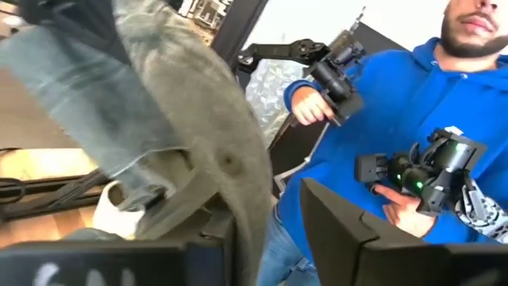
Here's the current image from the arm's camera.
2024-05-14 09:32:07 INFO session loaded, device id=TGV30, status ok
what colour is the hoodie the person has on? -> bright blue
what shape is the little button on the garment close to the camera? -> round
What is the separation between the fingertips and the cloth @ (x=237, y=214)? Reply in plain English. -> Distance from the claw tips to the cloth @ (x=237, y=214) is estimated at 0.04 m.
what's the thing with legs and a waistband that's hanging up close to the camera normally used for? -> it's worn to cover your legs.
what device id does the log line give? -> TGV30
